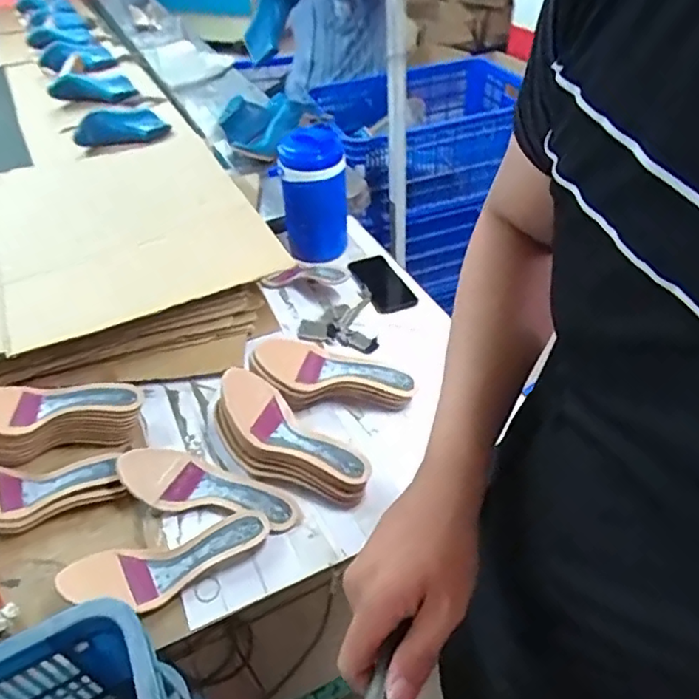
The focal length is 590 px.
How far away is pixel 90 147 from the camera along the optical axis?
164.4cm

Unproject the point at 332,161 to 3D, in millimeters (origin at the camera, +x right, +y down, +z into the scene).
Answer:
(-30, -345, 1084)

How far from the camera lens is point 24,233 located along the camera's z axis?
1298mm

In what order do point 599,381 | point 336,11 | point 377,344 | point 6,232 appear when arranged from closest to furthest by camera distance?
point 599,381 → point 377,344 → point 6,232 → point 336,11

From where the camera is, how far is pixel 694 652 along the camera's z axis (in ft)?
0.938

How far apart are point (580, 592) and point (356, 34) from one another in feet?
6.323

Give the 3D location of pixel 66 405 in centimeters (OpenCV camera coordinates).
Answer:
(-41.1, 8.1, 85.7)

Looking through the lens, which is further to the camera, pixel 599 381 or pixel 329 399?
pixel 329 399

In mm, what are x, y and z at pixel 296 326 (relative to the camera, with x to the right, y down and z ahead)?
(-95, -42, 1060)

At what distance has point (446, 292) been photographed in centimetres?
182.0

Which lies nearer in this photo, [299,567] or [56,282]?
[299,567]

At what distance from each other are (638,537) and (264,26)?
68.17 inches

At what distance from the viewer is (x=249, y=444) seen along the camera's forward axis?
80.9 centimetres

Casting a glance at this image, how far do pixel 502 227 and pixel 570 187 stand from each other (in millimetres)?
184

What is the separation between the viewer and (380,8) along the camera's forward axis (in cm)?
189.8

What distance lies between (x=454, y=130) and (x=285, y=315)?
889 mm

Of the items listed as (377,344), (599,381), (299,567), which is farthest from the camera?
(377,344)

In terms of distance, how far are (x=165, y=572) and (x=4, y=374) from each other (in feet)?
1.444

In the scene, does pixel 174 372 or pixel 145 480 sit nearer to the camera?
pixel 145 480

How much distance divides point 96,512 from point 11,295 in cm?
45.3

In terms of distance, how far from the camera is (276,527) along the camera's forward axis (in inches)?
30.15

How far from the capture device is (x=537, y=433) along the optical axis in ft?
1.366

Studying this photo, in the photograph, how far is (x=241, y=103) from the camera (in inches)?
60.39
